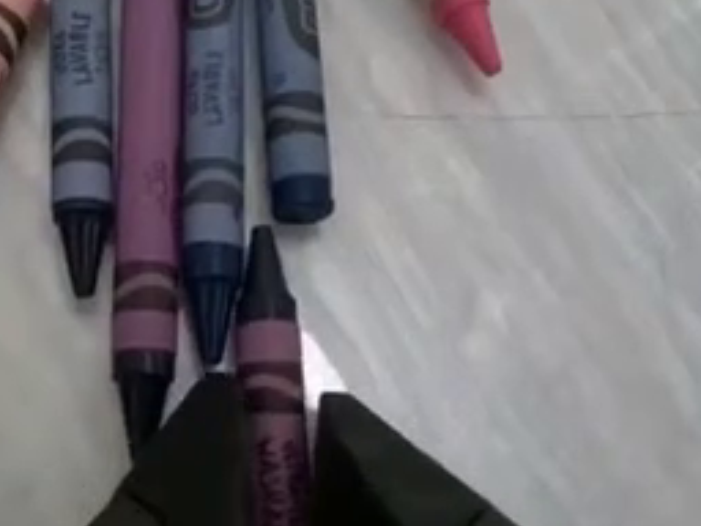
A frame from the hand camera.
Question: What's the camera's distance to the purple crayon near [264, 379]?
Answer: 4.4 in

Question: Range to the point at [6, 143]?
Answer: 4.7 in

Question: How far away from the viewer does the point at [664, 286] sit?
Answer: 5.2 in

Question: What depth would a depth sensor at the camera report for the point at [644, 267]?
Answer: 5.2 in

